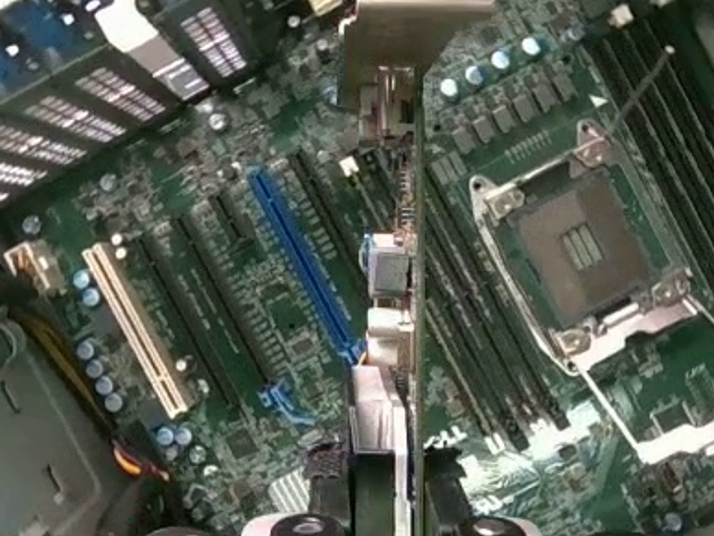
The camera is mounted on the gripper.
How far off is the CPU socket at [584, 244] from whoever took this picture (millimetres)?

Around 335 millimetres.

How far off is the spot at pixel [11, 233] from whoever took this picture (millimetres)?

Around 337 millimetres.

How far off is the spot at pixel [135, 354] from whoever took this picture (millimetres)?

Around 338 millimetres.

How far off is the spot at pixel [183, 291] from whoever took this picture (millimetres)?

Around 337 millimetres.

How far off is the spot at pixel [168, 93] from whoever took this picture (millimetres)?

Around 305 millimetres.

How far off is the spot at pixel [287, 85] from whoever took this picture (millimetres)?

Around 334 millimetres.

